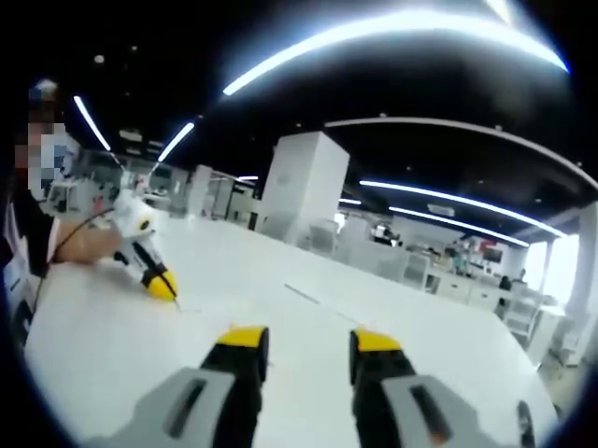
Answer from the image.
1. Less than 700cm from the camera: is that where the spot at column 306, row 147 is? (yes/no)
yes
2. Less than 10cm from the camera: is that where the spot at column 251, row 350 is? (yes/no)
yes
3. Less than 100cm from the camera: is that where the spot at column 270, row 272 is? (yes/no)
yes
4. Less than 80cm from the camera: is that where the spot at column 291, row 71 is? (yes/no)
no
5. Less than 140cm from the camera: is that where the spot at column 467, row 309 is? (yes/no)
yes
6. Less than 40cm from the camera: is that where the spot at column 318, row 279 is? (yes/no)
no
